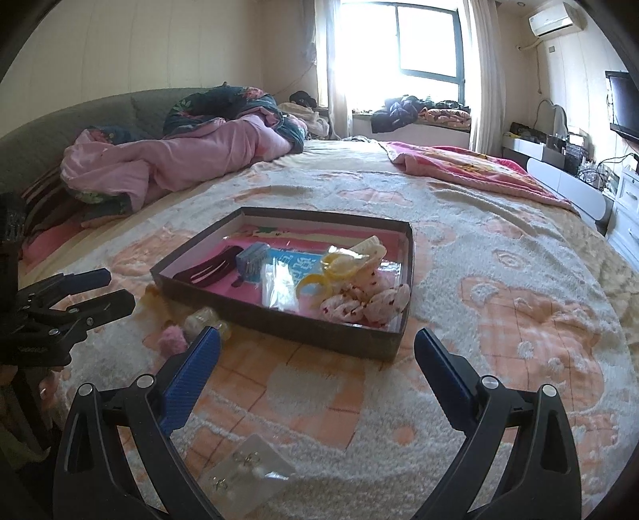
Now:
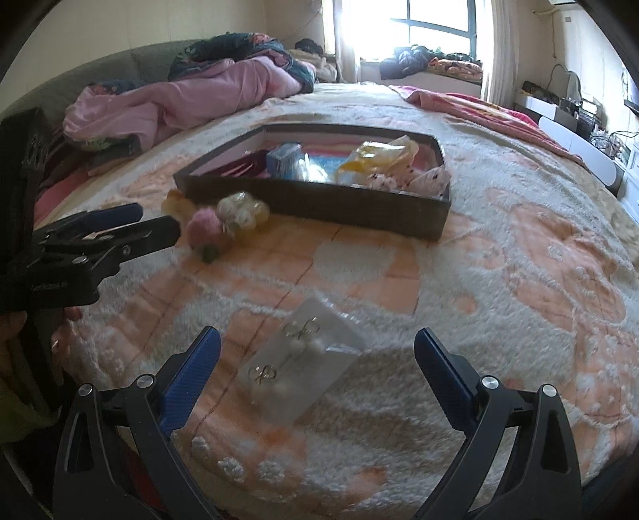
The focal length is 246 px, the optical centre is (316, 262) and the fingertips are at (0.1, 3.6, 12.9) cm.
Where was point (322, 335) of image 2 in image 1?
[262, 465]
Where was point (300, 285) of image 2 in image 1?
[252, 413]
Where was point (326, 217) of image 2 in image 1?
[286, 336]
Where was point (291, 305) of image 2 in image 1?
[243, 431]
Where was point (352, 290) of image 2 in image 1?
[295, 423]
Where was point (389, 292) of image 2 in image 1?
[328, 425]
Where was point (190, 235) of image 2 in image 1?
[161, 350]
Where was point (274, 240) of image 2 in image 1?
[236, 359]
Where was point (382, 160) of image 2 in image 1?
[345, 273]
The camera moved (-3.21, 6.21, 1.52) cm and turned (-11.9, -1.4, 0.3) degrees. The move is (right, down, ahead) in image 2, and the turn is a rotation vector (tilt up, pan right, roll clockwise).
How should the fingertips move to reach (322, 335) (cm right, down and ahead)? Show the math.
Match in image 1: (262, 465)
Lens distortion: too large to triangulate
Depth by eye ≈ 11.5 cm
Right of the camera = (x - centre x) × depth / focal length = (322 - 316) × 11.5 / 246 = 0.3 cm
Down from the camera = (y - centre y) × depth / focal length = (335 - 262) × 11.5 / 246 = 3.4 cm
Offset = (right, down, depth) - fingertips = (0.3, 3.4, 11.5) - (0.1, 3.6, 12.9) = (0.2, -0.2, -1.4) cm
Would closing now pinch that exact spot? yes
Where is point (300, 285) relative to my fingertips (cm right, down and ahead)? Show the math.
Match in image 1: (252, 413)
Lens distortion: too large to triangulate
Depth by eye ≈ 15.6 cm
Right of the camera = (x - centre x) × depth / focal length = (300 - 316) × 15.6 / 246 = -1.0 cm
Down from the camera = (y - centre y) × depth / focal length = (285 - 262) × 15.6 / 246 = 1.5 cm
Offset = (right, down, depth) - fingertips = (-1.0, 1.5, 15.6) - (0.1, 3.6, 12.9) = (-1.1, -2.1, 2.7) cm
Would closing now pinch that exact spot? no
